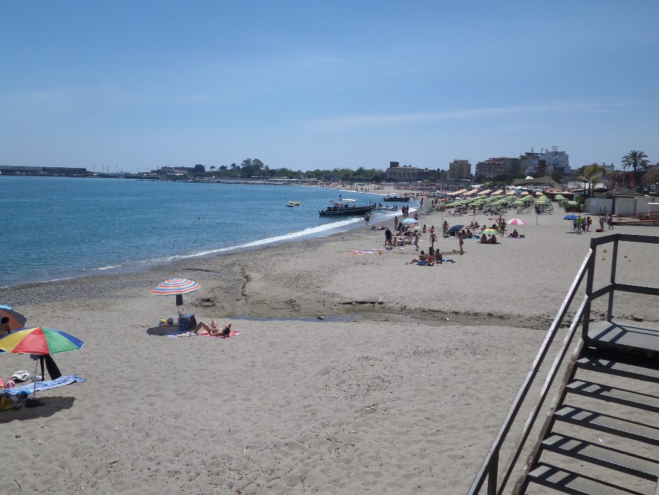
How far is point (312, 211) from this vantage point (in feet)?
256

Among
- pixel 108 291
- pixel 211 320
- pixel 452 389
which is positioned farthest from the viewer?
pixel 108 291

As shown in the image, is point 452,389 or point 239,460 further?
point 452,389

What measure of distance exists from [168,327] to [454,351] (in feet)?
25.2

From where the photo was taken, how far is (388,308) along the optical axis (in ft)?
49.0

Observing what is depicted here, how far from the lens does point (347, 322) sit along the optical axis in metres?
13.5

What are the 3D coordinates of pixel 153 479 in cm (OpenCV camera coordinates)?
(-222, 292, 608)

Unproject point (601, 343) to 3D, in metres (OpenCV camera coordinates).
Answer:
(2.59, 0.92, 4.59)

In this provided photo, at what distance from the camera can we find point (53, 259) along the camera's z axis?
29109 mm

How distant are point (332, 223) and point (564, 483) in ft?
170

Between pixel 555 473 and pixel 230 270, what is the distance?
2103 centimetres

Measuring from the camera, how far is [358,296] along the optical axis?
16312 millimetres

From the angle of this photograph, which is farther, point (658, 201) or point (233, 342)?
point (658, 201)

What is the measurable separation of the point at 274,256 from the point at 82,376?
61.8 ft

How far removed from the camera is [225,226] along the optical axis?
51.8 meters

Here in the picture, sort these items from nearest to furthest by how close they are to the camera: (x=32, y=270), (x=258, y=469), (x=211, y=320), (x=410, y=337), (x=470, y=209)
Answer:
1. (x=258, y=469)
2. (x=410, y=337)
3. (x=211, y=320)
4. (x=32, y=270)
5. (x=470, y=209)

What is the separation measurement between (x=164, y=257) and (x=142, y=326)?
1734cm

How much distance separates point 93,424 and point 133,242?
31952mm

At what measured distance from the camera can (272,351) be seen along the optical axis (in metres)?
10.9

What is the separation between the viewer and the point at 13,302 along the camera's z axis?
17.5 metres

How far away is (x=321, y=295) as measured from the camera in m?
17.0

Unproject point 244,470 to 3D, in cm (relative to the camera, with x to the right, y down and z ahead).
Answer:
(-109, 288, 622)

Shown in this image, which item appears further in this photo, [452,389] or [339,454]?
[452,389]
